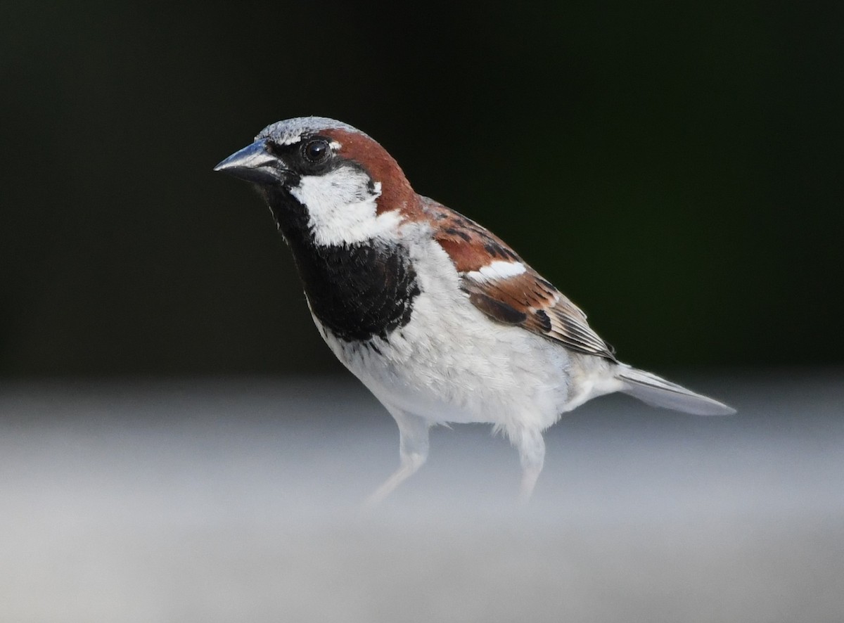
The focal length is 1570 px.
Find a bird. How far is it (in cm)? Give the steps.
Position in the image: (430, 298)
Opposite edges: (240, 150), (733, 412)
Size in the image = sqrt((733 - 240)**2 + (412 - 150)**2) = 558 px
Actual size ~ 13.3 cm
Distance from the camera = focal length * actual size / size in the image = 1570 * 13.3 / 558 = 37.4 cm
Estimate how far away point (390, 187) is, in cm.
37.8
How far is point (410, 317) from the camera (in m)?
0.368
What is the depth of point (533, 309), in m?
0.405
